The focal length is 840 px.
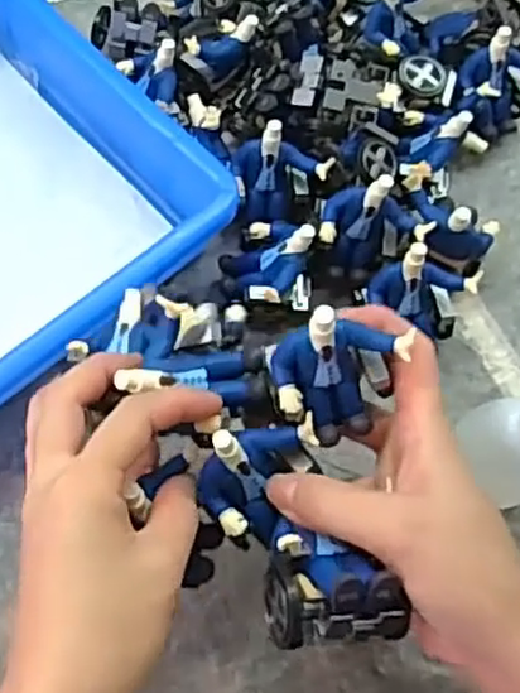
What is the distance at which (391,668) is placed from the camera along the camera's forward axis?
398mm

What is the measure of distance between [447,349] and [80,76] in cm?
25.4

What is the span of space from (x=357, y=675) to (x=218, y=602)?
6.8 centimetres

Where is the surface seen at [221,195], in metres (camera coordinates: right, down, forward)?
(-0.019, -0.074, 0.404)

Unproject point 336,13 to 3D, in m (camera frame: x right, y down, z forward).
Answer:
(0.046, -0.202, 0.500)

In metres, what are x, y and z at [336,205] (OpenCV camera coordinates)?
(0.038, -0.073, 0.432)

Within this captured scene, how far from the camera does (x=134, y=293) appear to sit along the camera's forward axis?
379 mm

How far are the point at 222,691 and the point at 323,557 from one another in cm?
10.9

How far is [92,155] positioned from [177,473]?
0.22 metres

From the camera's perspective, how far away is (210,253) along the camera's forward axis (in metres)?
0.46

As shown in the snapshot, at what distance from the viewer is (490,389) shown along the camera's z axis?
457 mm

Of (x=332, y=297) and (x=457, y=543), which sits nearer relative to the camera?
(x=457, y=543)

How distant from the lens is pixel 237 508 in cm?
33.5

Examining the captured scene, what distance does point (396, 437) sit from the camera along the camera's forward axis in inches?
13.18

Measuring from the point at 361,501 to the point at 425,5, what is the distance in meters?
0.39

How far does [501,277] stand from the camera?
484mm

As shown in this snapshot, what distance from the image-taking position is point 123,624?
0.901ft

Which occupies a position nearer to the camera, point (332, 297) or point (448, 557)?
point (448, 557)

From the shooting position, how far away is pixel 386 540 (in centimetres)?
30.5
